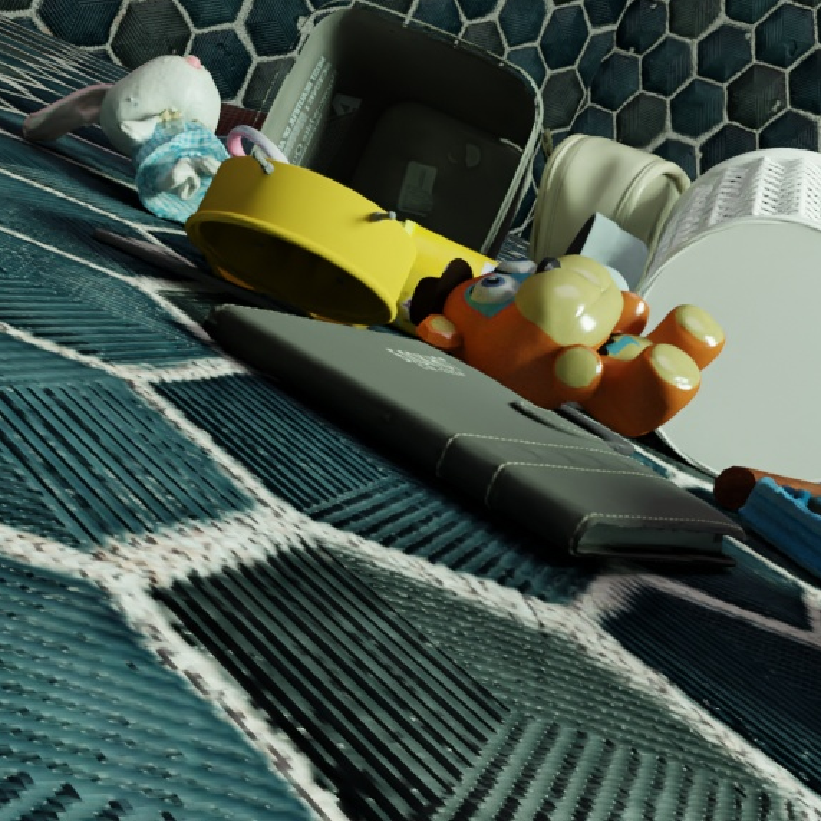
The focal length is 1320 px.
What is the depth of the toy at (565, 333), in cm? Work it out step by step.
Edges: (422, 279), (688, 403)
Physical size: about 16.4 cm
Size in the image = sqrt((688 - 422)^2 + (403 - 279)^2) = 293 px
Distance = focal length * physical size / size in the image = 1320 * 16.4 / 293 = 73.9 cm
